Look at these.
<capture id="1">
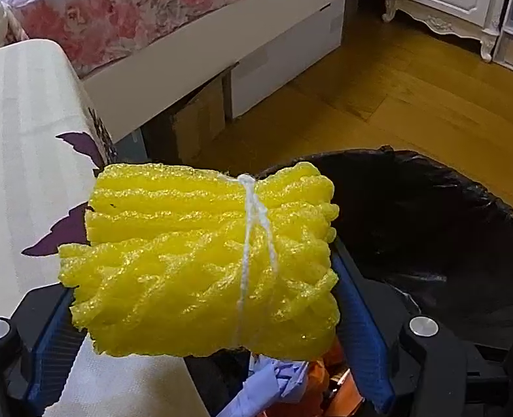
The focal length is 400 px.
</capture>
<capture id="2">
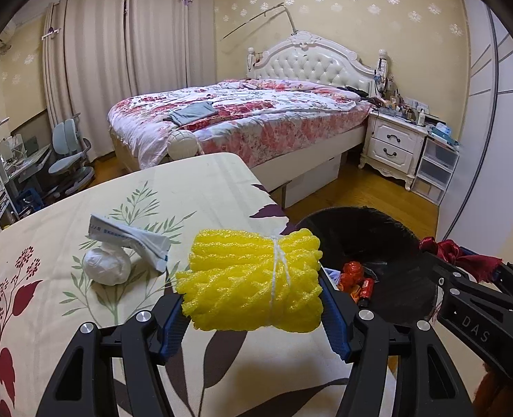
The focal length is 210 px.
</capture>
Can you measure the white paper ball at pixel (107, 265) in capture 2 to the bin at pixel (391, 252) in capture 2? Approximately 0.457 meters
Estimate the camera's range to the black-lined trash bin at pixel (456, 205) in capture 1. Approximately 0.287 meters
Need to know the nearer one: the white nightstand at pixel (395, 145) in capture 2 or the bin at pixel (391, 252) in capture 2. The bin
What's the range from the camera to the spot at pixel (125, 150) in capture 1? Approximately 0.839 meters
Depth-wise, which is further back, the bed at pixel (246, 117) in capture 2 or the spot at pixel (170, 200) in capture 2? The bed at pixel (246, 117) in capture 2
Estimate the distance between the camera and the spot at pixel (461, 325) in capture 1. Approximately 0.287 meters
